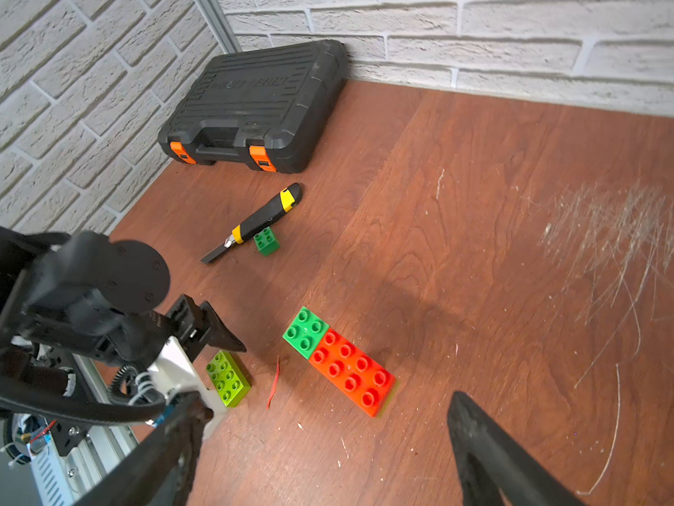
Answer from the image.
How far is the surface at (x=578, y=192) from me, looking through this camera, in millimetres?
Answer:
Roughly 365mm.
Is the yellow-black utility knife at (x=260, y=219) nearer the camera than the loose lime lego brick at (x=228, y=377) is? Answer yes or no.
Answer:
no
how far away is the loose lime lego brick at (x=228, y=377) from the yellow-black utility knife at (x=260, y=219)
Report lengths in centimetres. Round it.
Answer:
Roughly 23cm.
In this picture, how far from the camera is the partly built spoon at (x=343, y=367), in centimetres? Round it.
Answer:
About 22cm from the camera.
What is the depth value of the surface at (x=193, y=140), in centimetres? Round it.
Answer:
Roughly 55cm.
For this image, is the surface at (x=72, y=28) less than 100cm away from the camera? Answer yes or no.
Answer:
yes
